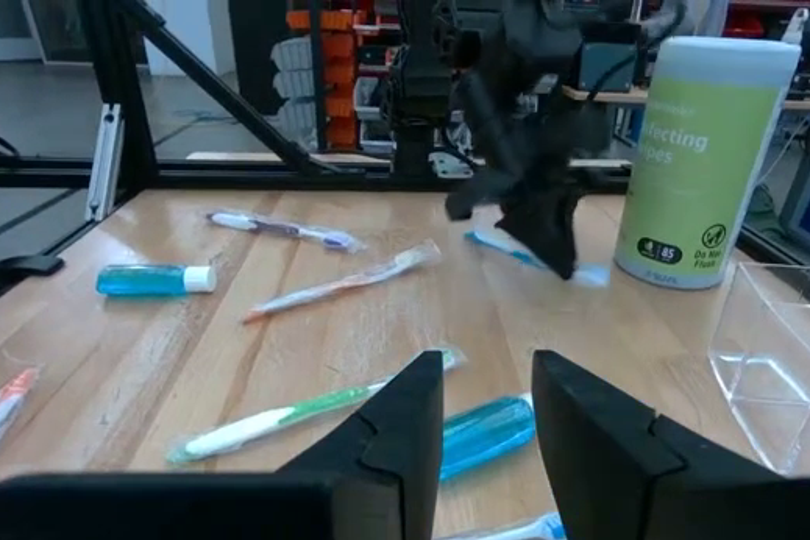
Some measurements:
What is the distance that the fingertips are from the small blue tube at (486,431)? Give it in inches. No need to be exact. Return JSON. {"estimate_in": 8}
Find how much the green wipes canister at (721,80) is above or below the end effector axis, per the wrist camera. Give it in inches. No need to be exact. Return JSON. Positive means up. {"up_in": 3}
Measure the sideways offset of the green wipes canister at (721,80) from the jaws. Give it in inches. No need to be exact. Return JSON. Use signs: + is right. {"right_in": 8}
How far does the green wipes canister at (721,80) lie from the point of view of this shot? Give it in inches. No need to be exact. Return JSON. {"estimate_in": 15}
